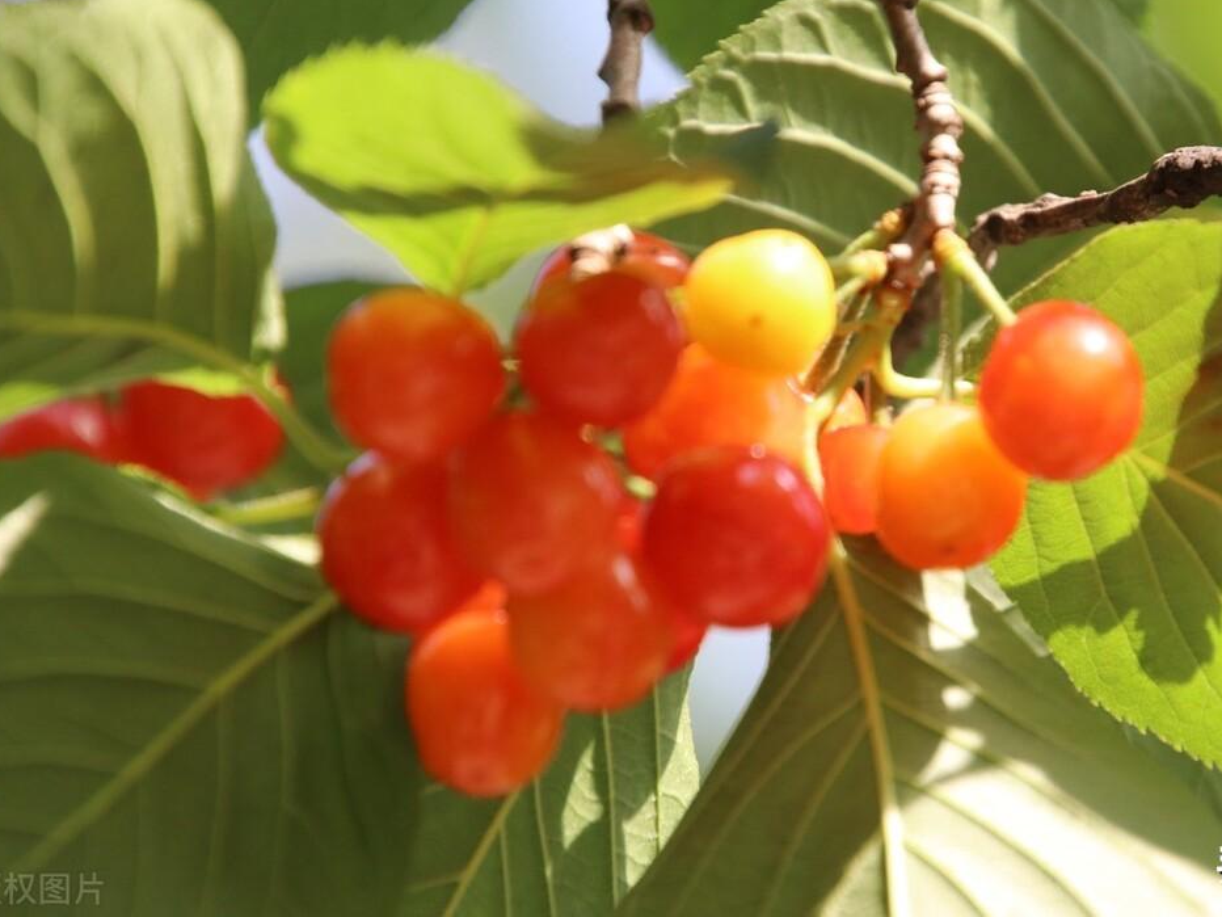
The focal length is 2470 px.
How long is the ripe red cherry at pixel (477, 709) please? 1.4 centimetres end to end.
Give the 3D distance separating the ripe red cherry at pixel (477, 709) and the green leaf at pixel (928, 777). Looks like 4.1 centimetres.
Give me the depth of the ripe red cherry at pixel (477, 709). 19.5 centimetres.
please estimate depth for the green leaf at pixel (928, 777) Looks like 21.1 centimetres.
